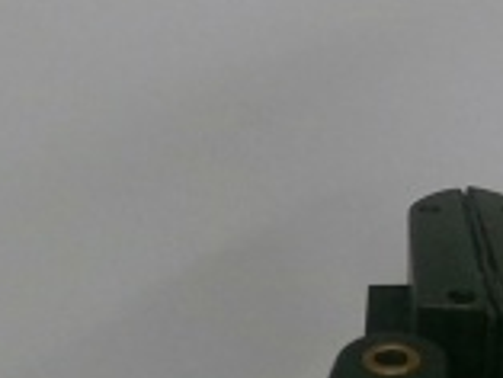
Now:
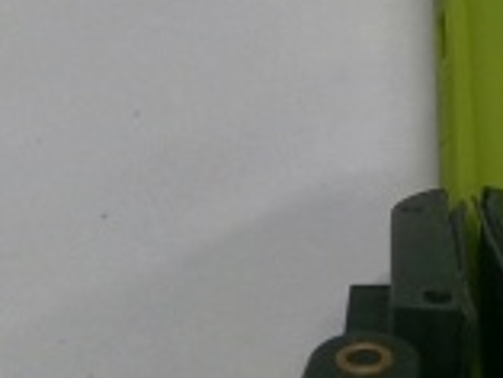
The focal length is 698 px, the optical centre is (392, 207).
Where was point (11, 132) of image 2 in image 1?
out of view
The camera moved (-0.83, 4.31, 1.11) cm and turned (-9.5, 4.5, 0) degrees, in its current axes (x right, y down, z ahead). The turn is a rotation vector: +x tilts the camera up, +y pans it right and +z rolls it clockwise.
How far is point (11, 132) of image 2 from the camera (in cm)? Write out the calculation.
Match in image 1: out of view, so can't triangulate
Depth by eye ≈ 12.1 cm
